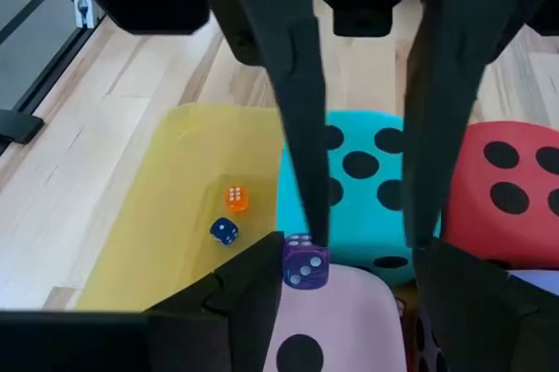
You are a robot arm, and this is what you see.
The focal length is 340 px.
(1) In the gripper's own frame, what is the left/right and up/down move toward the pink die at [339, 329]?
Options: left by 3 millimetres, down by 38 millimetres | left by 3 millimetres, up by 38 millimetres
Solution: left by 3 millimetres, down by 38 millimetres
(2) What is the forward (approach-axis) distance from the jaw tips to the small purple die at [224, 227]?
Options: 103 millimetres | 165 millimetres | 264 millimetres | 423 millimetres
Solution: 103 millimetres
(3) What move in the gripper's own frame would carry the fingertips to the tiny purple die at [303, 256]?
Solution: Left by 15 millimetres, down by 0 millimetres, back by 7 millimetres.
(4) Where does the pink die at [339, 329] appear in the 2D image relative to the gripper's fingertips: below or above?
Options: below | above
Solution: below
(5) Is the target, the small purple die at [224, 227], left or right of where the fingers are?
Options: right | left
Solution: left
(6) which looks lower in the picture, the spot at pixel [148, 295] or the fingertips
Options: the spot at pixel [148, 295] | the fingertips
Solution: the spot at pixel [148, 295]
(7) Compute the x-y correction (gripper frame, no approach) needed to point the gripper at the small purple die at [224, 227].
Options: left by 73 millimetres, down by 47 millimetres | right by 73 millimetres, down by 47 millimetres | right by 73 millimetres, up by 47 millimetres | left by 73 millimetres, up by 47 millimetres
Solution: left by 73 millimetres, down by 47 millimetres
